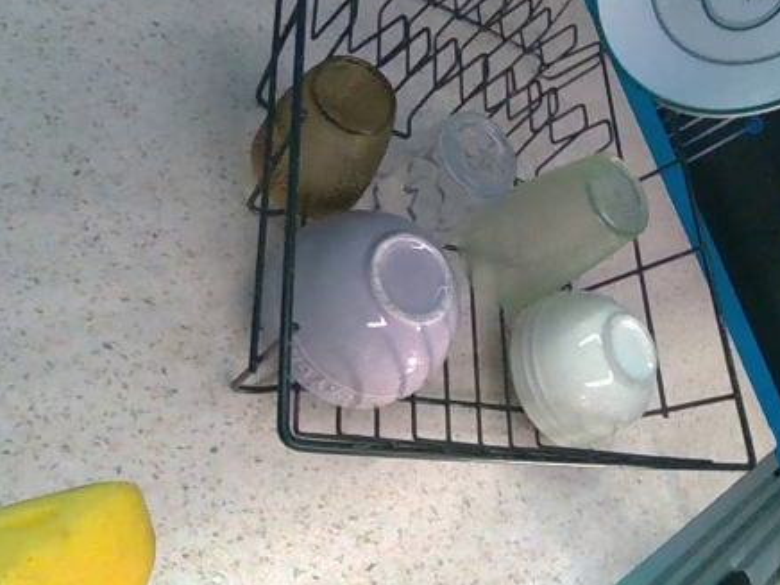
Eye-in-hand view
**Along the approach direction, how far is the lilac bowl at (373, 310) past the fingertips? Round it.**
0.24 m.

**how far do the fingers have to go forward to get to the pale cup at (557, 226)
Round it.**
0.33 m.

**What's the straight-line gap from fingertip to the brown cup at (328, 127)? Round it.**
0.31 m.

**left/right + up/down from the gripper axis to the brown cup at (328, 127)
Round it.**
0.09 m left, then 0.03 m down.

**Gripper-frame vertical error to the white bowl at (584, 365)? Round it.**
0.19 m down.

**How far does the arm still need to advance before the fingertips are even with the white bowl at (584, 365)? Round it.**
0.31 m.

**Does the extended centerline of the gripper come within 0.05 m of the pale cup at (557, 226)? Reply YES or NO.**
NO.

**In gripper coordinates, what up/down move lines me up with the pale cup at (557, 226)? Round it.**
0.10 m down.

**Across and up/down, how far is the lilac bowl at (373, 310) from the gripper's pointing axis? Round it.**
0.06 m left, then 0.11 m down.

